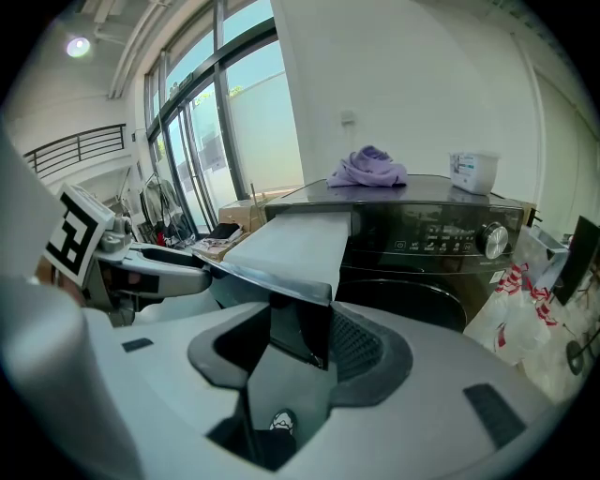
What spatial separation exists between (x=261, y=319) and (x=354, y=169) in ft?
1.299

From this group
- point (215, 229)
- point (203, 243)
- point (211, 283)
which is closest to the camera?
point (211, 283)

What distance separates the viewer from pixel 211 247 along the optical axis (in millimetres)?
1015

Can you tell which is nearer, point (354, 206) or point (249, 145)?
point (354, 206)

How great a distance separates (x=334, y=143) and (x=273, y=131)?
0.698m

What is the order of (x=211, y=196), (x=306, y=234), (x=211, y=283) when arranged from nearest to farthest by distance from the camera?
1. (x=211, y=283)
2. (x=306, y=234)
3. (x=211, y=196)

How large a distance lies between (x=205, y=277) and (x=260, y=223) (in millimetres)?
1160

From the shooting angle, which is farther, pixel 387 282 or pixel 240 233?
pixel 240 233

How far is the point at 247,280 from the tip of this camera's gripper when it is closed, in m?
0.039

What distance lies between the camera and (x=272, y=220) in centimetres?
32.4

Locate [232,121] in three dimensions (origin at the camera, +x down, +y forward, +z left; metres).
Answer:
(-1.304, 1.277, 0.770)

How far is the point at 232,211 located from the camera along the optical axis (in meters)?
1.272

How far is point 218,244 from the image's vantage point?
105.4 centimetres

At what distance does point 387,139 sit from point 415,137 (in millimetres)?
194

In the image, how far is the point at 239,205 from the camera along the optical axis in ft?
4.235

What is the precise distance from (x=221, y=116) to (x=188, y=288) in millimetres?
2003

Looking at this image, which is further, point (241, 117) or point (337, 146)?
point (241, 117)

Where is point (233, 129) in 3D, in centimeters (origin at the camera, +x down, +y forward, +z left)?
(-120.9, 132.2, 76.1)

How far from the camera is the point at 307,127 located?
2.799ft

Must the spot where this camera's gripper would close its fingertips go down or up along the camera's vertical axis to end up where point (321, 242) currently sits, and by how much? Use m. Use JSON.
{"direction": "up", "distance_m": 0.044}

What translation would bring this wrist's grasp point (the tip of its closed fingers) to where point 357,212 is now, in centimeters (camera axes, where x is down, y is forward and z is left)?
(-9.1, 12.6, -10.7)

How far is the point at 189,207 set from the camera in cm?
223.7

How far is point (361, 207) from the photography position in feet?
0.743

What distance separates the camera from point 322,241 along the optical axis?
0.168 m

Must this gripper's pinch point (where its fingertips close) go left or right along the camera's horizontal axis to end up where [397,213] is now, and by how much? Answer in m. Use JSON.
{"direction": "right", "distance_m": 0.164}

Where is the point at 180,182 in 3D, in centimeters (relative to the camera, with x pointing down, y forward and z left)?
(-96.0, 205.5, 220.0)

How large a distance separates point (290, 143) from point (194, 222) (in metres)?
2.378
